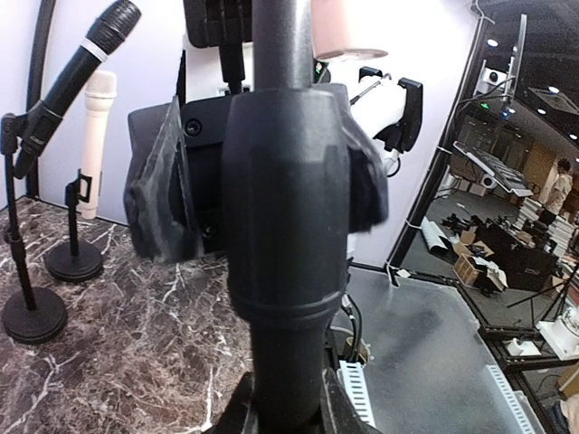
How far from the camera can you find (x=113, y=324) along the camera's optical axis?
0.413m

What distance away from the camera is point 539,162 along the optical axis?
3.843 m

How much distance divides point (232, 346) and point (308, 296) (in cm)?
45.0

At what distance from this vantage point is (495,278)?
249.8cm

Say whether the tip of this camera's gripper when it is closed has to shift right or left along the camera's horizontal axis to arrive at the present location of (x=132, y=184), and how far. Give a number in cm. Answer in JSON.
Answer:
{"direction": "left", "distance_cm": 3.9}

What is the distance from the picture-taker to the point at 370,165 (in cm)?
7.3

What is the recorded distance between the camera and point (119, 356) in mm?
369

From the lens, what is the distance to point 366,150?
74mm

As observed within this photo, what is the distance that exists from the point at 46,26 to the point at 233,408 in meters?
0.867

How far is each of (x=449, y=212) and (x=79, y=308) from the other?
450.4 cm

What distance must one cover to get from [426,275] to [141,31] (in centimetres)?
98.3

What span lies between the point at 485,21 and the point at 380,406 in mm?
818

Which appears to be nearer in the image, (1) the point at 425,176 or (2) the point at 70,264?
(2) the point at 70,264

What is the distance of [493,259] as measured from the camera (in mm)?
2814

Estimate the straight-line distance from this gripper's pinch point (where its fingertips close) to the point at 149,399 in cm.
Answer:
34.3

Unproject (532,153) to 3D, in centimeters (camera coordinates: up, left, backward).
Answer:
(105.1, -404.8, -381.0)

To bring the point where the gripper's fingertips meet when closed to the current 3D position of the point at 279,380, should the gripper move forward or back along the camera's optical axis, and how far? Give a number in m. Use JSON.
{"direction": "back", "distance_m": 0.030}

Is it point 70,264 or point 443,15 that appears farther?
point 443,15

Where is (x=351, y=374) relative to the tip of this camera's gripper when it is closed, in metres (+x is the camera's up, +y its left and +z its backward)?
(-0.203, -0.112, -0.366)

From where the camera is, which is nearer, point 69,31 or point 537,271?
point 69,31

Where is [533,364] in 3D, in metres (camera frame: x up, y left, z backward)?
(-0.362, -0.620, -0.530)

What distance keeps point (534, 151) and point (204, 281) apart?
5.450 meters

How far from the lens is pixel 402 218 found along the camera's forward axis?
74.2 centimetres

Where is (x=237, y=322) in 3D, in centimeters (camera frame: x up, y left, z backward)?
(-17.7, 7.6, -50.6)

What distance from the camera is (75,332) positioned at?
372 millimetres

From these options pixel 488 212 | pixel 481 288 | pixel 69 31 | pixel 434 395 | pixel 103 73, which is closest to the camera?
pixel 103 73

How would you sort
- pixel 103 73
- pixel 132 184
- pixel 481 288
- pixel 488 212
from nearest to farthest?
pixel 132 184 → pixel 103 73 → pixel 481 288 → pixel 488 212
